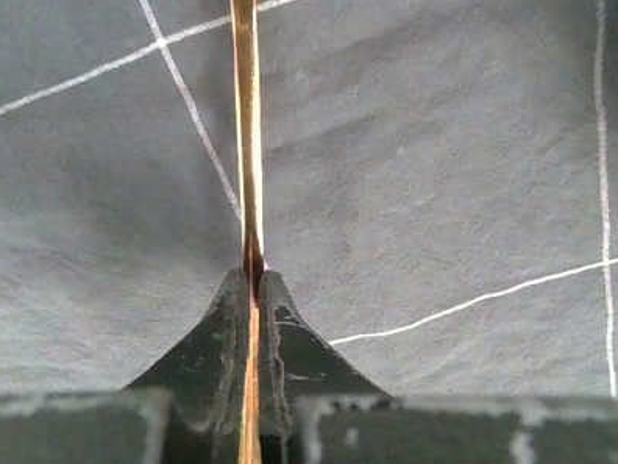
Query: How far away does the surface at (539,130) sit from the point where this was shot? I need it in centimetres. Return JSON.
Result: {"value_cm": 14.3}
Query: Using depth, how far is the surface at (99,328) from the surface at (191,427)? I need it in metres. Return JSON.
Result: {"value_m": 0.127}
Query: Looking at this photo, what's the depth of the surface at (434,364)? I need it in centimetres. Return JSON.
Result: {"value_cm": 18.5}
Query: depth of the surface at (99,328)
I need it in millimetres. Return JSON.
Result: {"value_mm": 159}
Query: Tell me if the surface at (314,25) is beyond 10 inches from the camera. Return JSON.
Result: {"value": false}
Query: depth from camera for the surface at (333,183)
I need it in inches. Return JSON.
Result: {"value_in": 5.7}
